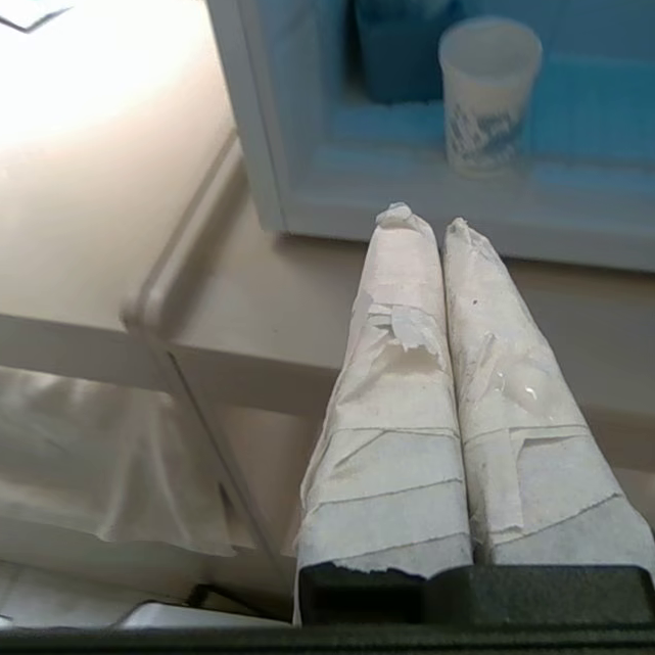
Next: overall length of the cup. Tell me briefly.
Around 0.110 m, longest side.
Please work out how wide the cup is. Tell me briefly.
Close to 0.060 m.
